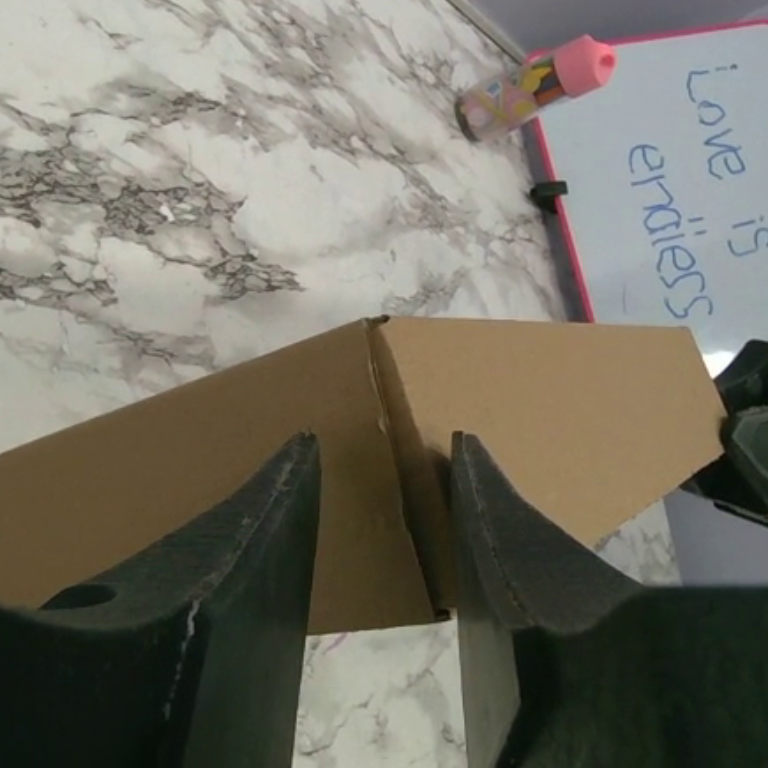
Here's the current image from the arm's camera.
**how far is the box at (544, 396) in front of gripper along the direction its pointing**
40 mm

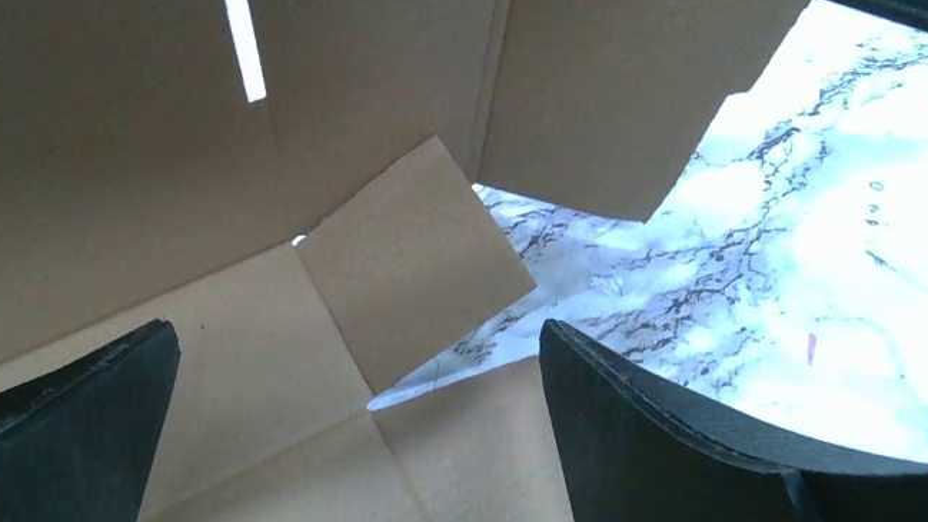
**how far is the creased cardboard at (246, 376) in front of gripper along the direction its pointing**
9 mm

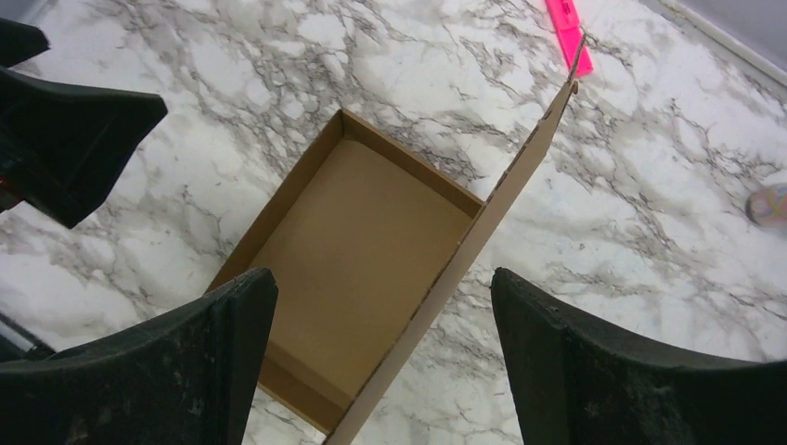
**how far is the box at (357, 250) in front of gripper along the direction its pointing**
179 mm

